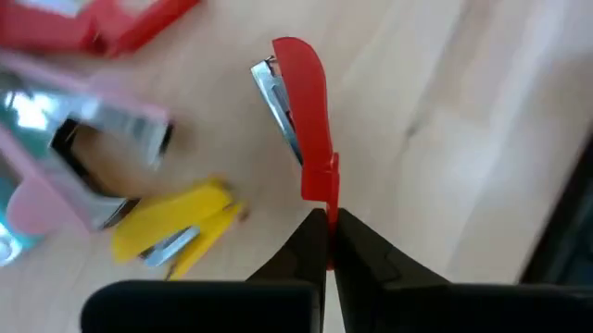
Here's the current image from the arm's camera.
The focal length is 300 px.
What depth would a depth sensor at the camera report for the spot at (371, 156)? 12.4 cm
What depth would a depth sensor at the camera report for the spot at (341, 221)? 9.2 cm
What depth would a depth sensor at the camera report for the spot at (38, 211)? 8.2 cm
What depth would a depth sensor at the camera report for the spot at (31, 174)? 8.1 cm
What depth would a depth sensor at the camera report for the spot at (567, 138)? 14.3 cm
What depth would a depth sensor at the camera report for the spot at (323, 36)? 11.3 cm
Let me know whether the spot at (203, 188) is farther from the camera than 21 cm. No
